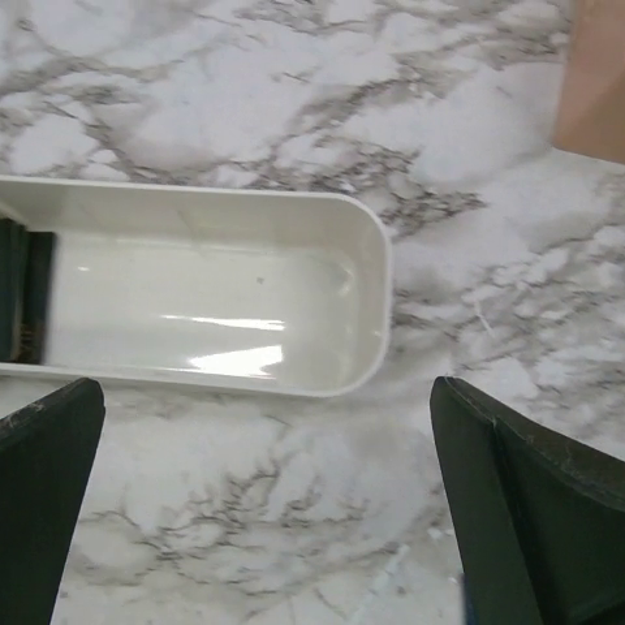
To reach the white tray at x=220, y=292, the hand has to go left.
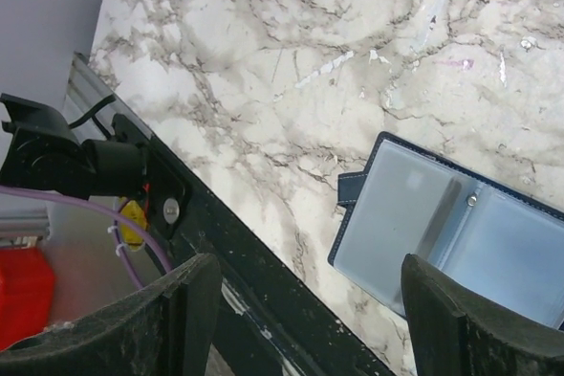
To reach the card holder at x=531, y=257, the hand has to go right.
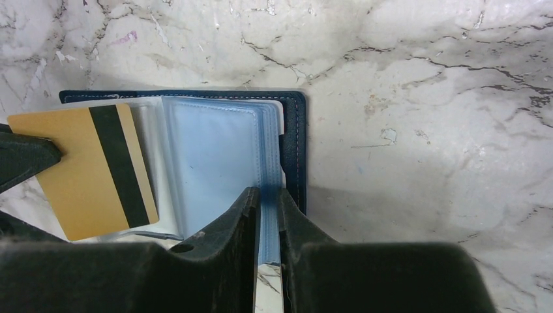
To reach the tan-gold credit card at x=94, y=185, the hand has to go left.
